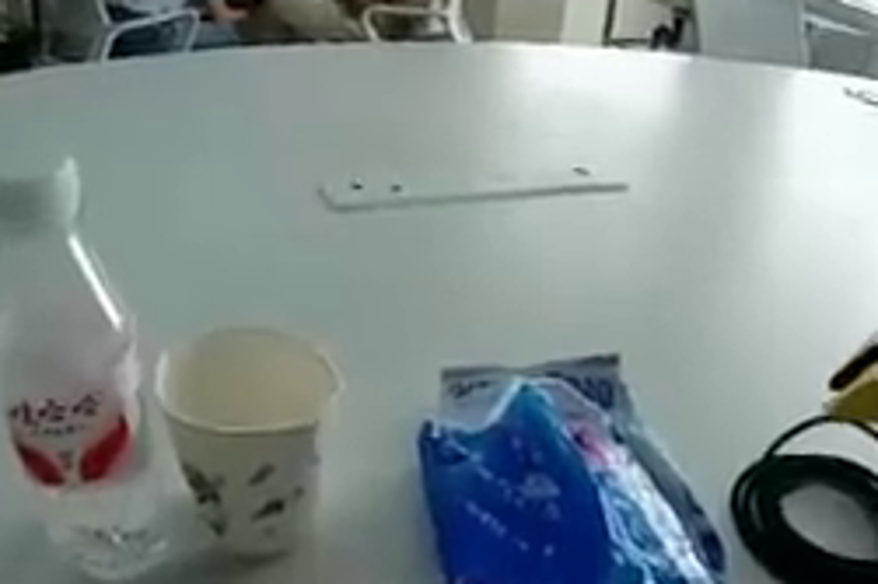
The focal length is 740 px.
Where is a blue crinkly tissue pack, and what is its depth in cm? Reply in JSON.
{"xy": [582, 547], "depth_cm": 28.7}
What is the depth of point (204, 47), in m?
2.327
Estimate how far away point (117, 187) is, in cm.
59.5
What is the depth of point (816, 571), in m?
0.306
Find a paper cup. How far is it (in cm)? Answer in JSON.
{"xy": [250, 396], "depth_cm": 29.7}
